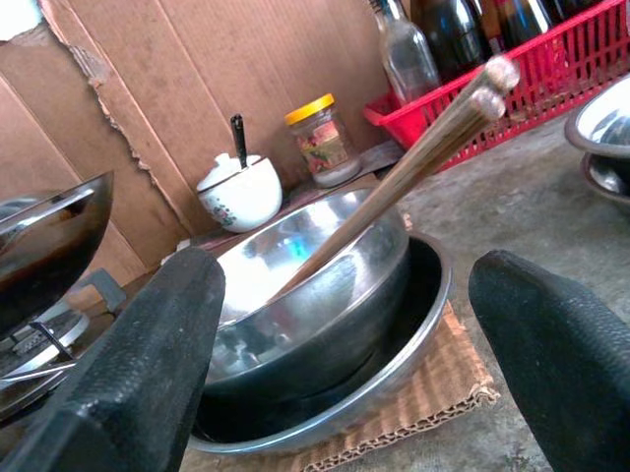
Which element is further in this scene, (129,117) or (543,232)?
(129,117)

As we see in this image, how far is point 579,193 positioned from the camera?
0.792 feet

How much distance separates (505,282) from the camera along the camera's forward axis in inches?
3.34

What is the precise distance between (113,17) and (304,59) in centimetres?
27.3

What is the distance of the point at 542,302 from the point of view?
0.072 metres

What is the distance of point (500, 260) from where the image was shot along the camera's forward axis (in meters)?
0.090

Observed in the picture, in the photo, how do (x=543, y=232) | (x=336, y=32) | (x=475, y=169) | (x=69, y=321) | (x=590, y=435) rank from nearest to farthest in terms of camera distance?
(x=590, y=435)
(x=543, y=232)
(x=475, y=169)
(x=69, y=321)
(x=336, y=32)

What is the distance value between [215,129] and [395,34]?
312 millimetres

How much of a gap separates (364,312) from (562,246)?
11.8cm

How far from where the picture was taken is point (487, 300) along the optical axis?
0.092m

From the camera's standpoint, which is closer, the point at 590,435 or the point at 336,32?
the point at 590,435

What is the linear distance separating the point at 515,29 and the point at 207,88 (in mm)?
405

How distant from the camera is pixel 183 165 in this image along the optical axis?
628 millimetres

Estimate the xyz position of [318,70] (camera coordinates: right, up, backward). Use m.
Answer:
(0.006, 0.231, -0.571)

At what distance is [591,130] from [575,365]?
0.214 meters

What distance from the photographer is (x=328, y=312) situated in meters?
0.158

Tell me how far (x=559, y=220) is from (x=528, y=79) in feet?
0.703

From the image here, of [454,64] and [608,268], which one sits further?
[454,64]

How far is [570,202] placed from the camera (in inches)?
9.39

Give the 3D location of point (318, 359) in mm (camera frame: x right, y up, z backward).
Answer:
(2, -51, -161)

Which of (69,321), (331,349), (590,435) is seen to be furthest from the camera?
(69,321)

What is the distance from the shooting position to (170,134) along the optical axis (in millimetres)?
612

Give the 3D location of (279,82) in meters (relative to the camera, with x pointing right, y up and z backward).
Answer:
(-0.051, 0.217, -0.579)
